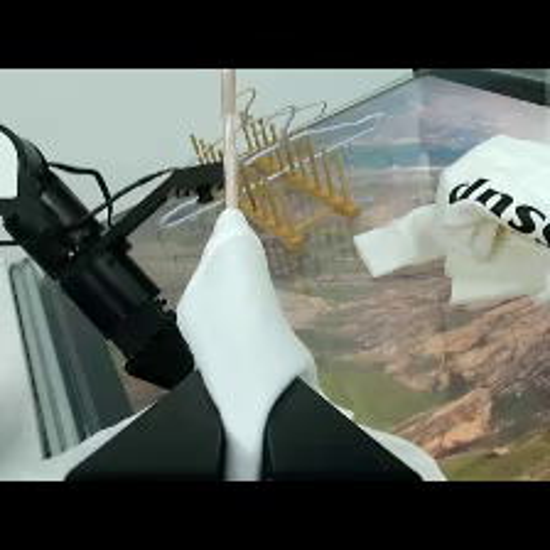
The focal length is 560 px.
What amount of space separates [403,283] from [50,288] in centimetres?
61.7

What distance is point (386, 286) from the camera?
0.749 metres

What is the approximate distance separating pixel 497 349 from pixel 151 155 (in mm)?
791

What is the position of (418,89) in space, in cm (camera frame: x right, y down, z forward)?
(39.7, -47.2, 124.8)

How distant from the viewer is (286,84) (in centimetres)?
120.7

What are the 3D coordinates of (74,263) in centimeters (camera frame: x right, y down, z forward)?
(-16.0, -3.8, 55.2)

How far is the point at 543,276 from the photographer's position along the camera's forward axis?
63.5cm

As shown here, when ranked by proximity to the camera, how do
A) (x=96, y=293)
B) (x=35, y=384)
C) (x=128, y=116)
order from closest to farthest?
(x=96, y=293)
(x=35, y=384)
(x=128, y=116)

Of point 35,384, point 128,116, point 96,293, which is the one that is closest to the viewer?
point 96,293

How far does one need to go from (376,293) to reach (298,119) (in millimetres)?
650

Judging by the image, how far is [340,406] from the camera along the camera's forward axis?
63.5 centimetres

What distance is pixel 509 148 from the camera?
71.6cm

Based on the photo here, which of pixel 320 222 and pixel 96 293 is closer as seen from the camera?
pixel 96 293

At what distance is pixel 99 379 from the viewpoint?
77.1cm

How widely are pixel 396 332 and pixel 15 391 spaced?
0.524 m

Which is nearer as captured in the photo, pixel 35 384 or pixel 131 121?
pixel 35 384

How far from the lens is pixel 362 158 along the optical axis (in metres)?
1.063

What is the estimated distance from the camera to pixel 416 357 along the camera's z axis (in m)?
0.637

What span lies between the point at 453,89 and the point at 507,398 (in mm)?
855

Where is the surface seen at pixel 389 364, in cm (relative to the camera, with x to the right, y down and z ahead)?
(17.1, 7.0, 64.1)

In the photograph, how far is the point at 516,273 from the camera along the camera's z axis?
0.655 m

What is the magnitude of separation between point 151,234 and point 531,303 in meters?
0.659

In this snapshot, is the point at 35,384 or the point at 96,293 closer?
the point at 96,293
